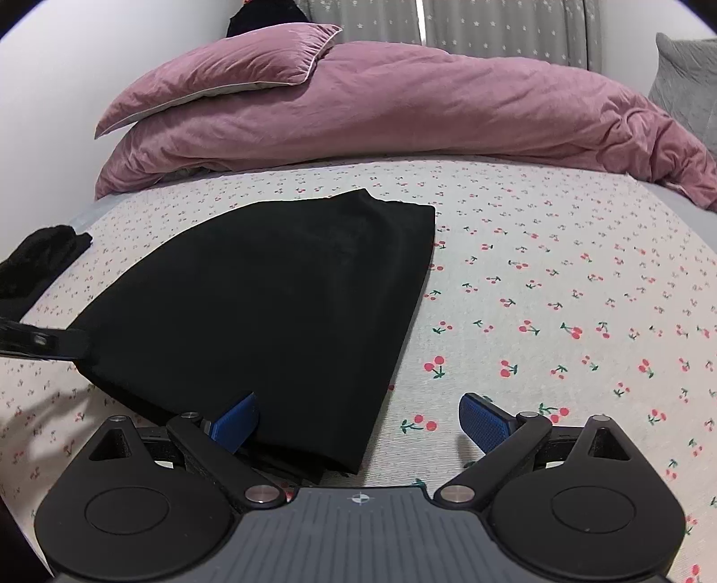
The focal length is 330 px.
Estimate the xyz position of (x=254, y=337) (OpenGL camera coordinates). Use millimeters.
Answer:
(-59, -9, -179)

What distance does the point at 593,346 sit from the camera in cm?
19.5

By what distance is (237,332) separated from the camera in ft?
0.59

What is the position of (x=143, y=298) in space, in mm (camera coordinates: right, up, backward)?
(-145, 15, -191)

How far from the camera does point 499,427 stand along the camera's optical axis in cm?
10.2

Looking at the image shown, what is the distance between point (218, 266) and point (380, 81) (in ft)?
1.68

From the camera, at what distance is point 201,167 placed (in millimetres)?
686

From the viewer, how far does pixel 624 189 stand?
0.44 m

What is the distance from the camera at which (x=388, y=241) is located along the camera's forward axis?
282mm

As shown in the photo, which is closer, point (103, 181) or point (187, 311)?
point (187, 311)

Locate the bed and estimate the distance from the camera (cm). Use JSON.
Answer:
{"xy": [560, 278], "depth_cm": 25.5}

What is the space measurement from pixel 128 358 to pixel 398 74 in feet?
2.06

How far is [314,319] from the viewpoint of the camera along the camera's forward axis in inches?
7.48

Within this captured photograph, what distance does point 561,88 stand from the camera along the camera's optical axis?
1.568ft

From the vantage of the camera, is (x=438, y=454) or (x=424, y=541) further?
(x=438, y=454)

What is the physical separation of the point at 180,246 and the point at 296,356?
15.6 cm

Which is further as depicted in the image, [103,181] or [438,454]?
[103,181]

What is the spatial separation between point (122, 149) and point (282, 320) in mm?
906

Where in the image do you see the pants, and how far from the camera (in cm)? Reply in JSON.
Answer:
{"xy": [269, 305], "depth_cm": 19.8}
